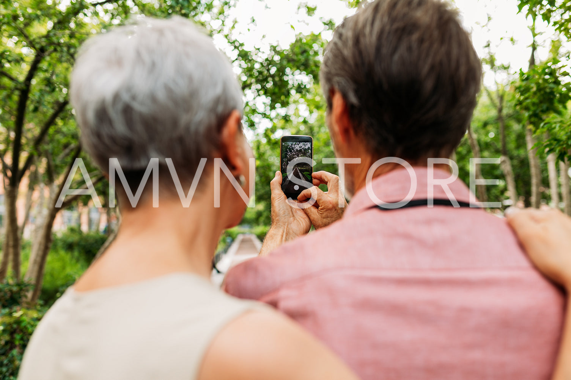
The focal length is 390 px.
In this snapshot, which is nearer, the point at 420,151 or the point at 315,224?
the point at 420,151

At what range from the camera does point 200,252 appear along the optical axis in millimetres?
1014

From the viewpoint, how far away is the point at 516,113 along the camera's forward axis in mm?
13305

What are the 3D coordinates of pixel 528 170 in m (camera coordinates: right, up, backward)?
(9.84, 0.78, -15.85)

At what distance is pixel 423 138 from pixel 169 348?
825mm

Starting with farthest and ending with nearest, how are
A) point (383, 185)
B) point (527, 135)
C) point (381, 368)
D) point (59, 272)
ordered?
point (59, 272) → point (527, 135) → point (383, 185) → point (381, 368)

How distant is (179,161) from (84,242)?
1932cm

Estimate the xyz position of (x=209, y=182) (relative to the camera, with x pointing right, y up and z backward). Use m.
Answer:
(-0.20, 0.02, -1.02)

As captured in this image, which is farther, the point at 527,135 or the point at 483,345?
the point at 527,135

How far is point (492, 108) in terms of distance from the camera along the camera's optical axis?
53.4 ft

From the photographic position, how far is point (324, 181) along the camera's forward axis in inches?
89.5

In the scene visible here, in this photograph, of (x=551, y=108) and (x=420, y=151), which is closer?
(x=420, y=151)

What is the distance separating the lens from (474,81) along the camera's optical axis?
1.06 meters

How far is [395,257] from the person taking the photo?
0.94 metres

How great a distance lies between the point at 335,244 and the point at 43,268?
8.16 metres

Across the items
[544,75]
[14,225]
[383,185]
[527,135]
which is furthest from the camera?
[527,135]

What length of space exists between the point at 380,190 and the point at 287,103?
6321 millimetres

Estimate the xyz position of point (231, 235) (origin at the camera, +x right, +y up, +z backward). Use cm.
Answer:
(-478, -398, -3453)

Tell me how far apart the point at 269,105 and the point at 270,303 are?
20.9 ft

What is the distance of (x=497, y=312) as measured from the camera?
91cm

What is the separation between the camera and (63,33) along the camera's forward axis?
5.67 meters

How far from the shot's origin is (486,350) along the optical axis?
903 mm

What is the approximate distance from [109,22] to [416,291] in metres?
6.95
